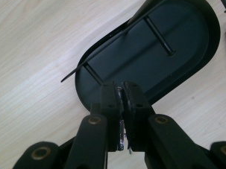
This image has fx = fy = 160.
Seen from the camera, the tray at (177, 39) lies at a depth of 329mm.
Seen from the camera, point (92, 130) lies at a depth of 66mm.
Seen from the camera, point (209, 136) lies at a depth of 354mm.
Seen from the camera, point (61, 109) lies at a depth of 317mm.
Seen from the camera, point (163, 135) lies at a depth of 64mm.
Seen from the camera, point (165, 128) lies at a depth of 69mm.
